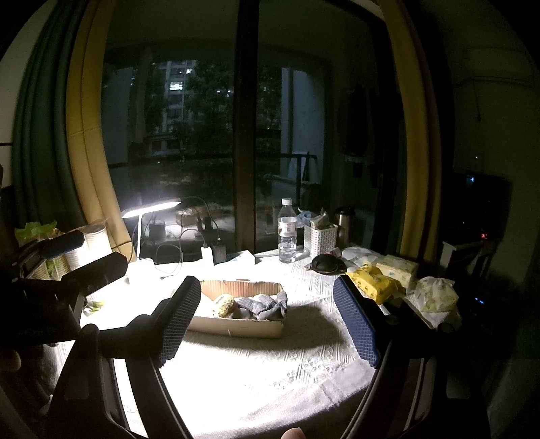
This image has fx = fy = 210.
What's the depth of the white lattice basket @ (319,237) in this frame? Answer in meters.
0.715 m.
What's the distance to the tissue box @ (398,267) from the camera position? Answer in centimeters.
It's roughly 50.8 cm from the lens.
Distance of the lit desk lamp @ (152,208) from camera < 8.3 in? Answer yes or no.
No.
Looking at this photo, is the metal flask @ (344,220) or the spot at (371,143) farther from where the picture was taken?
the spot at (371,143)
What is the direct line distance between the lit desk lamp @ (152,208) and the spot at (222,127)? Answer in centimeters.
Somewhere around 44.9 cm.
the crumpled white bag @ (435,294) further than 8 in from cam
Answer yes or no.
Yes.
